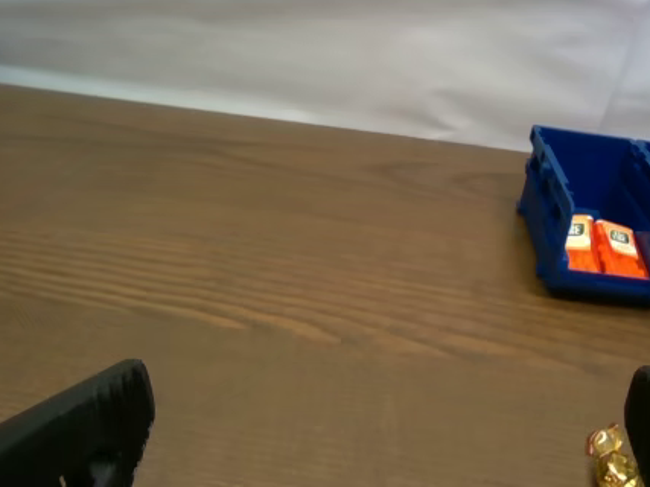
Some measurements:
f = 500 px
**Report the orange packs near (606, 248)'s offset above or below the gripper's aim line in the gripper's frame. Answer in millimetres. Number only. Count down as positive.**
127

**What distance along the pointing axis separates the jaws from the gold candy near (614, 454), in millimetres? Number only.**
115

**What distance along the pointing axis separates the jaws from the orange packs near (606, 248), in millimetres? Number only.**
281

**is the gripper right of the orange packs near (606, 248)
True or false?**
false

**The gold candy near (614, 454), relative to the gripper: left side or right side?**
right

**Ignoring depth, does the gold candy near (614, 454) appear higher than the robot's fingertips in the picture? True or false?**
false

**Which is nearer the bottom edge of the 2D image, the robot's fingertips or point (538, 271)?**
the robot's fingertips

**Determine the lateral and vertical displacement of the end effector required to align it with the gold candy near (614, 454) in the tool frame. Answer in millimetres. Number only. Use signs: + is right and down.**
(119, 158)

